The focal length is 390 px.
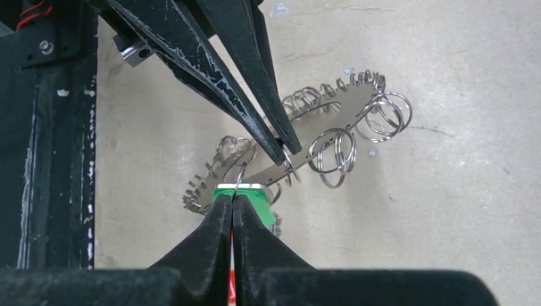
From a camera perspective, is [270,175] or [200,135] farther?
[200,135]

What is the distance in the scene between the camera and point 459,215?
272 millimetres

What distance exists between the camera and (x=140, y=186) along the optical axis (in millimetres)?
316

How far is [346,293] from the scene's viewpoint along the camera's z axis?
0.033 meters

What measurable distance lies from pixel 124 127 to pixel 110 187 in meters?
0.055

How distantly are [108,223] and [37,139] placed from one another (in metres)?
0.111

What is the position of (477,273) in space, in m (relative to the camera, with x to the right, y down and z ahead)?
(0.133, 0.078, 0.260)

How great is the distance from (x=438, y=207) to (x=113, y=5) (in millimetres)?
240

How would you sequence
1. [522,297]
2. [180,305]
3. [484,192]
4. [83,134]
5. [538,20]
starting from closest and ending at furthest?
[180,305]
[522,297]
[484,192]
[538,20]
[83,134]

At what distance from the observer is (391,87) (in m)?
0.306

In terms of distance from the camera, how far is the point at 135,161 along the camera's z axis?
324 millimetres

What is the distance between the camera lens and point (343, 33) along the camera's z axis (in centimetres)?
32.7

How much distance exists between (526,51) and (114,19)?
0.938 ft

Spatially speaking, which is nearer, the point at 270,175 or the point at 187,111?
the point at 270,175

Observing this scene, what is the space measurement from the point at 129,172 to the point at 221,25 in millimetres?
217

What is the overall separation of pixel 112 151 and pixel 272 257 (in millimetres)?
283

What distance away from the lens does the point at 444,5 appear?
320mm

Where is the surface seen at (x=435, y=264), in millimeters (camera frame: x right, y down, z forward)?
(109, 74, 266)

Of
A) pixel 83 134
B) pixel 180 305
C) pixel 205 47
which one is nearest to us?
pixel 180 305

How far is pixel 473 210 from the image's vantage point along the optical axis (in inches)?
10.70

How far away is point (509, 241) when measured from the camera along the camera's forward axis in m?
0.263

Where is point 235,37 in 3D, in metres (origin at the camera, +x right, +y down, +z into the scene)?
(-0.013, -0.042, 0.142)

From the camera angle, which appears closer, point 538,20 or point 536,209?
point 536,209
